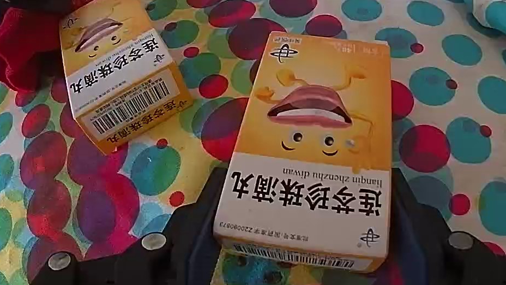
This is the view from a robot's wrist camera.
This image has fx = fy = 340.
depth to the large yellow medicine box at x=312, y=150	10.5 centimetres.
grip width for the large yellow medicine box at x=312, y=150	5.1 centimetres.
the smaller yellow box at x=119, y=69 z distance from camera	11.9 centimetres.
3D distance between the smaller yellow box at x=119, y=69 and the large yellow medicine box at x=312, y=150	8.2 centimetres.
